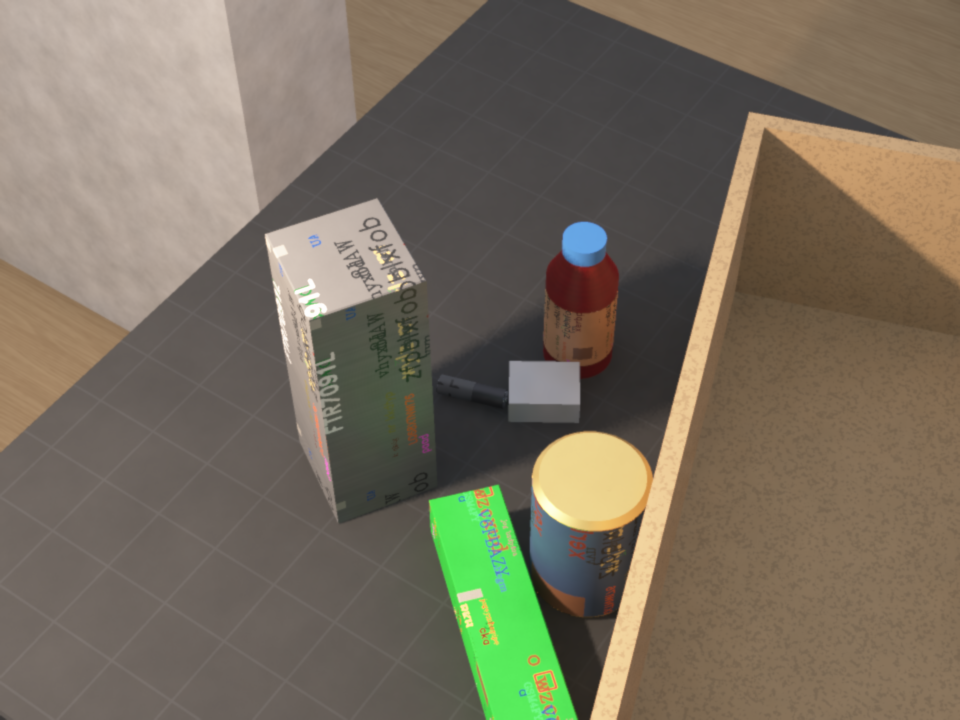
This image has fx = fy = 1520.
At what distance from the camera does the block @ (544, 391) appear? 1085 mm.
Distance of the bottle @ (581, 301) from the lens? 1054 mm.
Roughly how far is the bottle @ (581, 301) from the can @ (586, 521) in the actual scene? 199 mm.
